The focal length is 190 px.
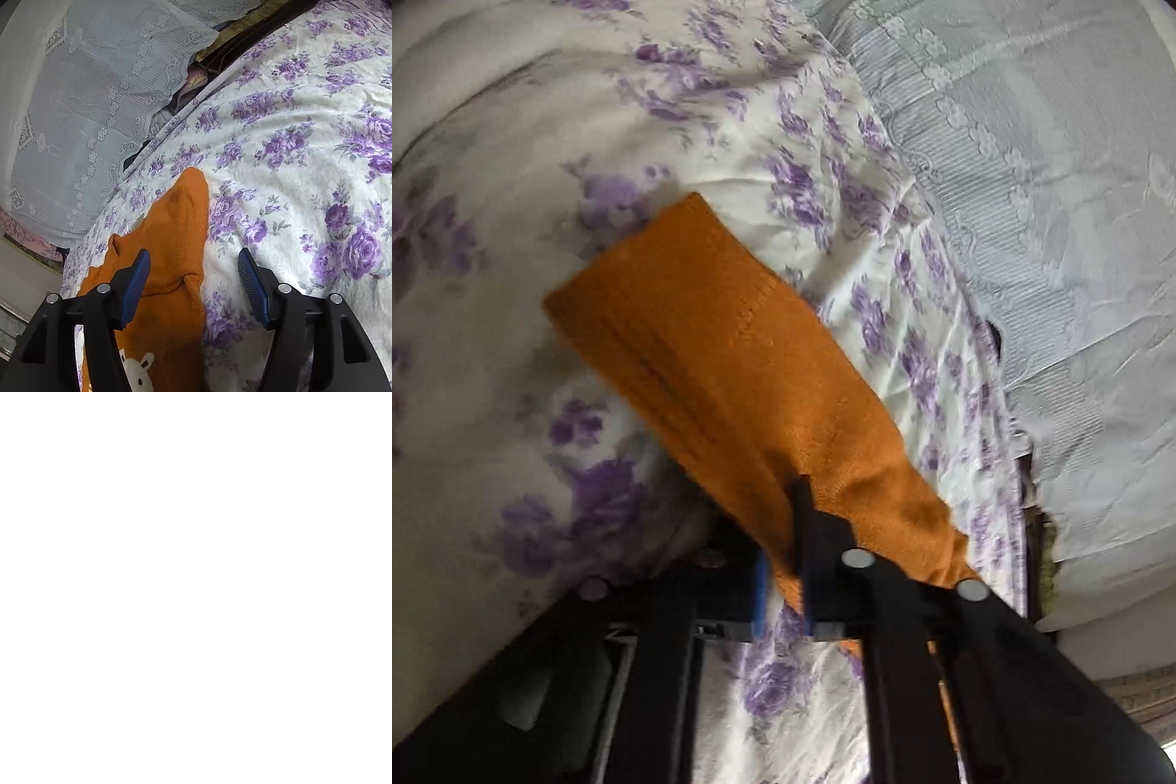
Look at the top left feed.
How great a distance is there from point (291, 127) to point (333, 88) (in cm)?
6.5

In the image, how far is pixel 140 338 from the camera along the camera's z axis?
0.120 meters

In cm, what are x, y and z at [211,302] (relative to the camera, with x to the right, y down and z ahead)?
(1.1, 7.3, 11.2)

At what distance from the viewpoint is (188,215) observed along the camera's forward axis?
6.63 inches

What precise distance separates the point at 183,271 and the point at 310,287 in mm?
89

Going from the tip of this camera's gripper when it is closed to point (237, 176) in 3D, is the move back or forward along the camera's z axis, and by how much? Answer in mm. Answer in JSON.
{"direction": "forward", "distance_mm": 53}

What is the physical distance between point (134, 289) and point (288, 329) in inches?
2.89

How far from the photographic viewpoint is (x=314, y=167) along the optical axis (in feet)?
0.349

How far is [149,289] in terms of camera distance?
5.75 inches

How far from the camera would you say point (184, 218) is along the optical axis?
169 mm

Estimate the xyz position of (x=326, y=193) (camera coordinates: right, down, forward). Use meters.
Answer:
(0.077, -0.003, 0.090)

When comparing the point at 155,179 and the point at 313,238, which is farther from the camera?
the point at 155,179

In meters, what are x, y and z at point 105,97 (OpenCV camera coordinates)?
(-0.291, -0.324, 0.490)

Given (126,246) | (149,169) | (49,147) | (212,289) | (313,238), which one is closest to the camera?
(313,238)

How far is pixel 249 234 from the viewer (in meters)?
0.123

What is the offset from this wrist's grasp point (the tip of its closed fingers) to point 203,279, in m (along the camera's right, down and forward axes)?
(0.005, 0.019, 0.001)

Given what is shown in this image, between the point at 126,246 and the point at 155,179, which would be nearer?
the point at 126,246

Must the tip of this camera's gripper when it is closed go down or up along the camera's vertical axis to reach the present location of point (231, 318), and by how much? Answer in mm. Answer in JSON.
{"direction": "down", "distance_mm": 32}

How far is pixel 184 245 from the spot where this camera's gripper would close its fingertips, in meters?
0.022

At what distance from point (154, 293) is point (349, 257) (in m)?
0.147

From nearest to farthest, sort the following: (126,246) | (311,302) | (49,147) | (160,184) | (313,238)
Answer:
(311,302)
(313,238)
(126,246)
(160,184)
(49,147)

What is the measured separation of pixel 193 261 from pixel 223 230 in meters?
0.034

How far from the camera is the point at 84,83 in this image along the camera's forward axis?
1.474 feet

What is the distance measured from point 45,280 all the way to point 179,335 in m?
1.913

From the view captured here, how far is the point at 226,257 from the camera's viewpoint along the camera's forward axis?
0.410ft

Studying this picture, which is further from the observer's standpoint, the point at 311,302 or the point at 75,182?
the point at 75,182

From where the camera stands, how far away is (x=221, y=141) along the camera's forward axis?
244 millimetres
